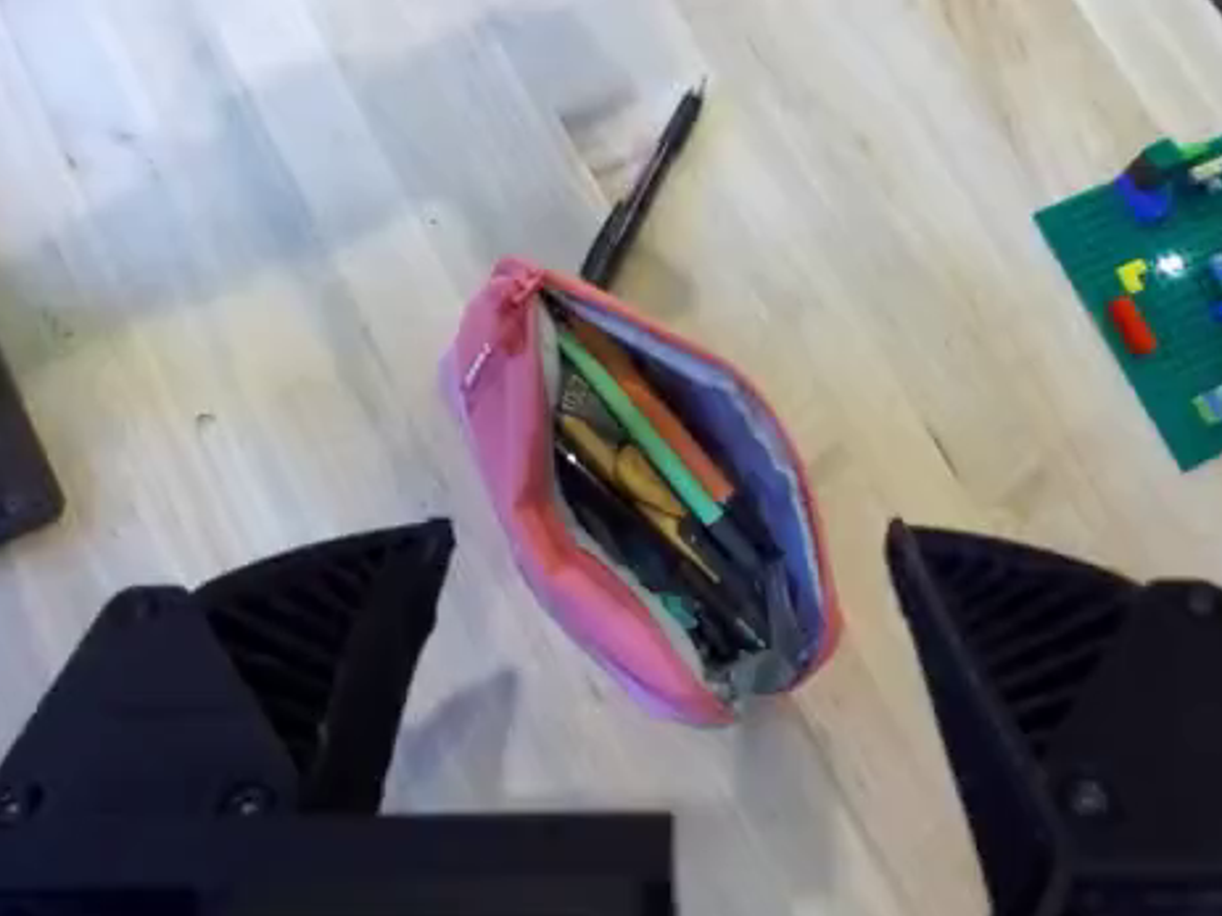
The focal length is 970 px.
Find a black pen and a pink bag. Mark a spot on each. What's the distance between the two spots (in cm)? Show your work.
Black pen: at (611, 244), depth ≈ 48.7 cm
Pink bag: at (500, 362), depth ≈ 39.8 cm
Difference in the image plane ≈ 8.0 cm
Depth difference = 48.7 - 39.8 = 8.9 cm
Total distance = √(difference in the image plane² + depth difference²) = √(8.0² + 8.9²) = 12.0 cm
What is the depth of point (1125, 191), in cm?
54.2
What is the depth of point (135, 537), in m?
0.427
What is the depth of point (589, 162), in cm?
50.6
